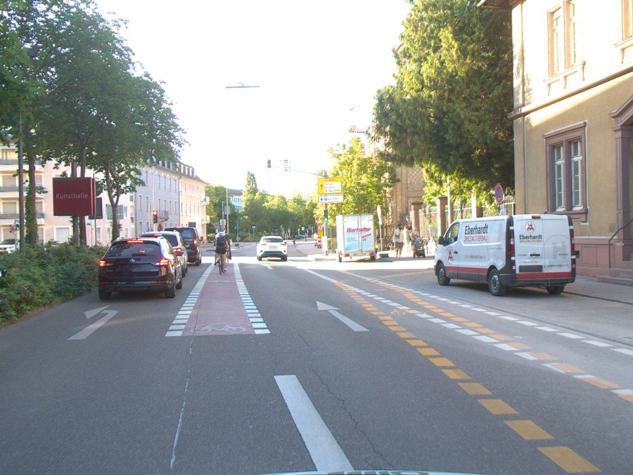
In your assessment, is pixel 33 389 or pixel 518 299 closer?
pixel 33 389

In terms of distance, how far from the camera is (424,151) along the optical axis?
86.5 ft

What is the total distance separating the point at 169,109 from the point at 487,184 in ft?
46.7

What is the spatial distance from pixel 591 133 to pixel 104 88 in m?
15.6

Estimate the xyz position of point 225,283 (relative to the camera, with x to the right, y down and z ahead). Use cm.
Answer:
(-297, 143, 2107)

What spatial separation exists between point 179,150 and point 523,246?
20635mm

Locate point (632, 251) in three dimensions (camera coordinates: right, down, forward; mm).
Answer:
(9013, 371, 17852)

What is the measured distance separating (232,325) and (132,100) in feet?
50.2

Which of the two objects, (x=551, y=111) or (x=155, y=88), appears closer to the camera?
(x=551, y=111)

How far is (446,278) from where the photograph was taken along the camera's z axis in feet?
62.7

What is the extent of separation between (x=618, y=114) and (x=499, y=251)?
19.7ft

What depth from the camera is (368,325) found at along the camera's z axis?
1103 cm

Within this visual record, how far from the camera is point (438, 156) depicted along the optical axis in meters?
27.1

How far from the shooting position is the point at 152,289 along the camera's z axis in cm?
1543

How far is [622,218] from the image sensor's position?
18.0 m

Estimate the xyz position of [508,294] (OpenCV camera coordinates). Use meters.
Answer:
(4.86, 1.38, 16.01)

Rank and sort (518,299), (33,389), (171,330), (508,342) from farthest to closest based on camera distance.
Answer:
(518,299)
(171,330)
(508,342)
(33,389)

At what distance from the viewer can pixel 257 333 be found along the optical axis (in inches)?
405

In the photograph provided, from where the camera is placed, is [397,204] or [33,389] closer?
[33,389]

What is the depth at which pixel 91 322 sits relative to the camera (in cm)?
1190

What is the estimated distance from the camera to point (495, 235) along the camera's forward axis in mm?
16000

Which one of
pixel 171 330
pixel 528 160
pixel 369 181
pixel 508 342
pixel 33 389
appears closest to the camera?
pixel 33 389

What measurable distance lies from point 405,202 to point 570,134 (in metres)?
26.0
